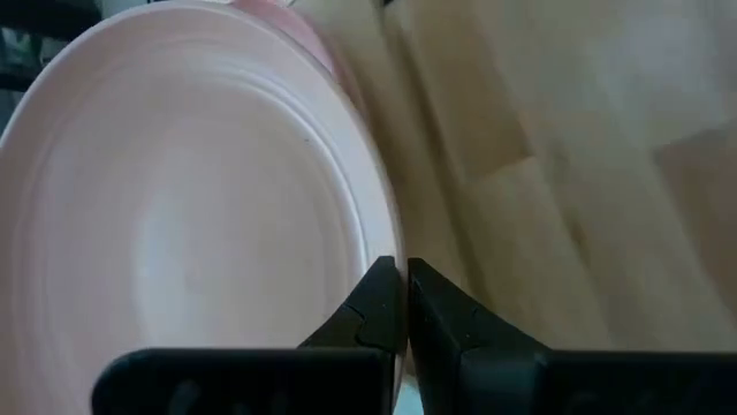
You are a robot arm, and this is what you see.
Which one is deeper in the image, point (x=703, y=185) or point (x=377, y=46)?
point (x=377, y=46)

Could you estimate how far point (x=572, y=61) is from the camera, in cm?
15.7 centimetres

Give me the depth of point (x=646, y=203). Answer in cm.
14.7 centimetres

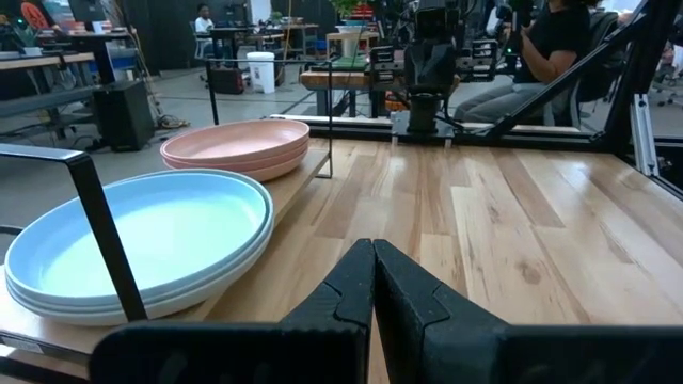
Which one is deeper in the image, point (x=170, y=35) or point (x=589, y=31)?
point (x=170, y=35)

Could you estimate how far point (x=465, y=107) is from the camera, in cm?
206.5 centimetres

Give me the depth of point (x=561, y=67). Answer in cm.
169.9 centimetres

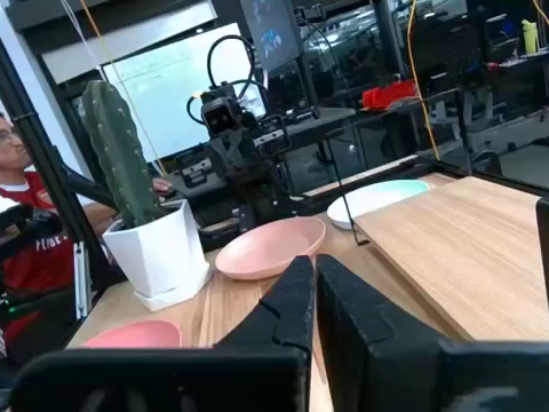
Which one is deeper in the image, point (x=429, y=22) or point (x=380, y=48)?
point (x=380, y=48)

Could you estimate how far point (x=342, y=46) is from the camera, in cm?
343.2 centimetres

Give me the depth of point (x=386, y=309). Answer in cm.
7.1 centimetres

